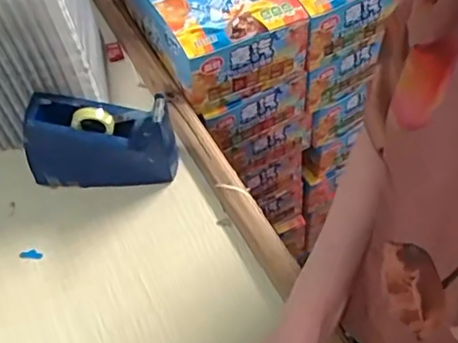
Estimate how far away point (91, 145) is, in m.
0.513
